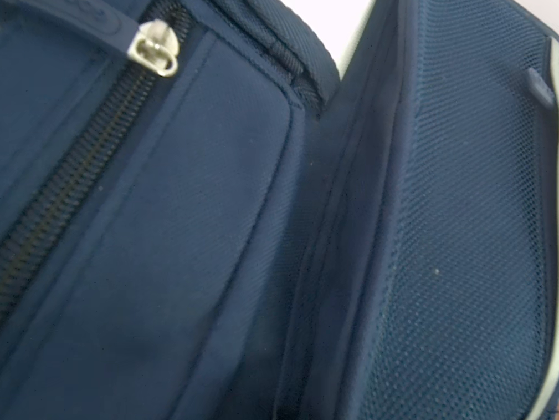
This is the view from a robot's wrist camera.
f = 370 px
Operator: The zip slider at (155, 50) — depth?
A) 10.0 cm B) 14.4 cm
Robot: A)
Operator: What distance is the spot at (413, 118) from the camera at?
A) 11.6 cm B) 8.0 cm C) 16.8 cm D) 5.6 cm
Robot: A)
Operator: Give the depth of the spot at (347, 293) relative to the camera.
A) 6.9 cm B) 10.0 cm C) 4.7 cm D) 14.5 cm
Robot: B)
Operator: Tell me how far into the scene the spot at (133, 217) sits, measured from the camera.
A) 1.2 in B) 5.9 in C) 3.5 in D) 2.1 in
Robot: C)
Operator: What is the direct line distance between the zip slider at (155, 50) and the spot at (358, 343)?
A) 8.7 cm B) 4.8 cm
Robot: A)
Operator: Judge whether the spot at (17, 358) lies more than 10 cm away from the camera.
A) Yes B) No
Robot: B)
